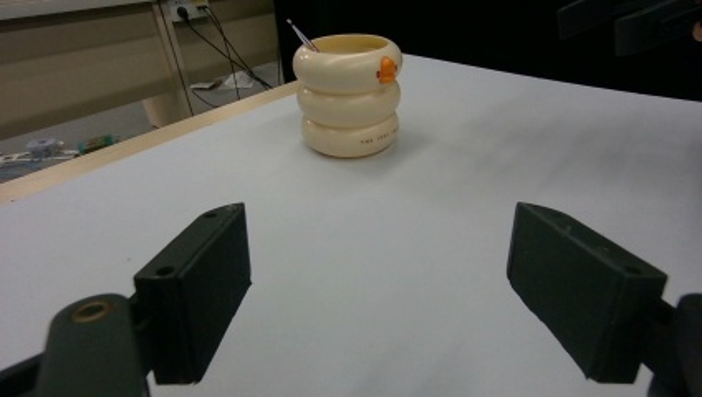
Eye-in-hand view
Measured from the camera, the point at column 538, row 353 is 18.7 cm away.
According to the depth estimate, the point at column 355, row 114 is 32.2 cm from the camera.
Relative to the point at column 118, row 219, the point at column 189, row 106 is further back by 123.0 cm.
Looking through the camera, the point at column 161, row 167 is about 35.2 cm away.
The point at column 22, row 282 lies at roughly 23.4 cm from the camera.
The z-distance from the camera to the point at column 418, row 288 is 22.3 cm.
